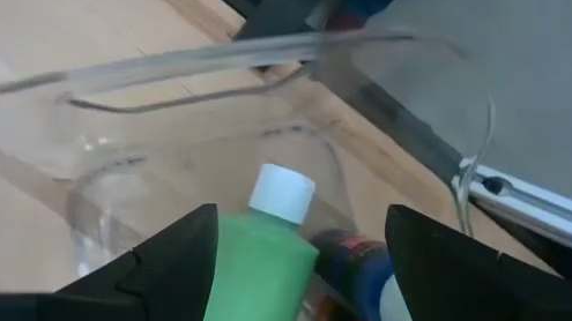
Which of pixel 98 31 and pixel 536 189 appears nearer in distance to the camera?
pixel 98 31

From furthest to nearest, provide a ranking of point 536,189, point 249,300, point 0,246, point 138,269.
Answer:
point 536,189
point 0,246
point 249,300
point 138,269

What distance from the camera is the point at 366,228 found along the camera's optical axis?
219 millimetres

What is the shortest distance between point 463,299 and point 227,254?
106 millimetres

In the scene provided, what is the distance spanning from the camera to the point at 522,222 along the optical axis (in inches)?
8.55

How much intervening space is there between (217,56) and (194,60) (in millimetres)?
13

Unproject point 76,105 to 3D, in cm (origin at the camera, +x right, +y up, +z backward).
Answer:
(-10.7, 2.8, -18.6)

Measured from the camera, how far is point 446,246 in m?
0.080

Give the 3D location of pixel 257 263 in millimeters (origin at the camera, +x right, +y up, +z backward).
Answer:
(-12, -43, -156)

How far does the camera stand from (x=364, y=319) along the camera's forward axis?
149mm

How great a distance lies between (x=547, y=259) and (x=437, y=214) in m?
0.084

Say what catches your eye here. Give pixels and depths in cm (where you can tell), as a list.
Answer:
- blue bottle (357,271): 15.7 cm
- large green bottle (257,283): 15.5 cm
- clear plastic tray (193,58)

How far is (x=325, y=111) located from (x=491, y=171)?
4.31 inches

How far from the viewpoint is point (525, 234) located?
23.9cm

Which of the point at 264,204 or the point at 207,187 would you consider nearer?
the point at 264,204

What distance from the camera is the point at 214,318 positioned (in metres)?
0.155

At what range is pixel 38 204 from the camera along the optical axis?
18.0 centimetres

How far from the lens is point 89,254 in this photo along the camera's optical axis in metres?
0.185
